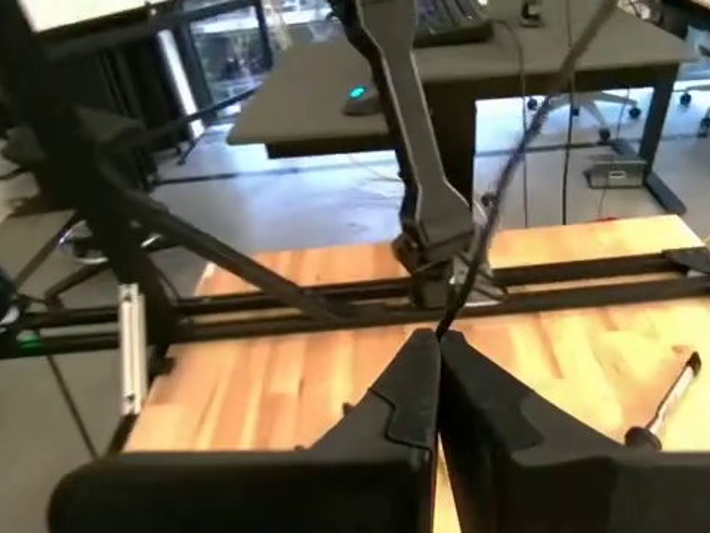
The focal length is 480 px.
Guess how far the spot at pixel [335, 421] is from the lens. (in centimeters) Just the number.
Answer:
52.6
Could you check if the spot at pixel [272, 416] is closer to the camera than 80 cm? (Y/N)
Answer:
Y.
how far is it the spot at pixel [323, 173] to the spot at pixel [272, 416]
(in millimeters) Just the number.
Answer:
2226
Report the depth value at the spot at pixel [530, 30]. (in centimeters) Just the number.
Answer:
85.7
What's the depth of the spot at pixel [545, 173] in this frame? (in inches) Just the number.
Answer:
93.4
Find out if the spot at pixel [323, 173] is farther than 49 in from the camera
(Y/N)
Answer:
Y.
